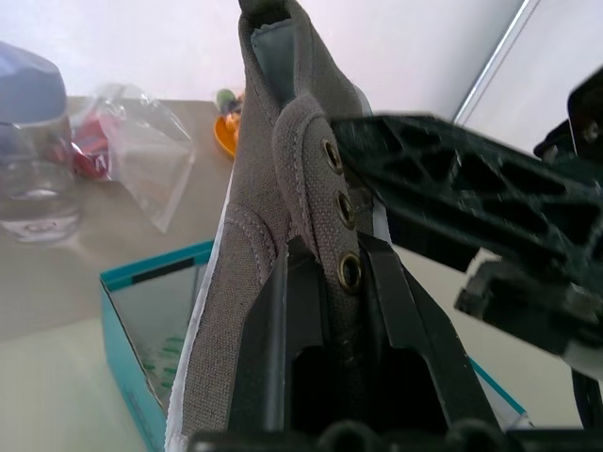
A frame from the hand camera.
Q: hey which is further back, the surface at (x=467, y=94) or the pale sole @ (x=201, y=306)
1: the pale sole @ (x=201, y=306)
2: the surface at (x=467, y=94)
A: 2
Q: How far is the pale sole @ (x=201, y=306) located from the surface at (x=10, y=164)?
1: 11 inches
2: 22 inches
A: 1
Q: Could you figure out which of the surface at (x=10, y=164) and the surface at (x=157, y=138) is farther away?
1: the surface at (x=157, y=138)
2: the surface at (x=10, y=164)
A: 1
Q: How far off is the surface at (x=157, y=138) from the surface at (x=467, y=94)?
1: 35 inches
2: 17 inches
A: 1
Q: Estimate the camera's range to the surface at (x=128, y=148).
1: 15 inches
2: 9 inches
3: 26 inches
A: 1
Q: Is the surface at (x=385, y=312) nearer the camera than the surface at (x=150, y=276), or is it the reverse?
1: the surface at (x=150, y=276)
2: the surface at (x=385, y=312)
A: 2
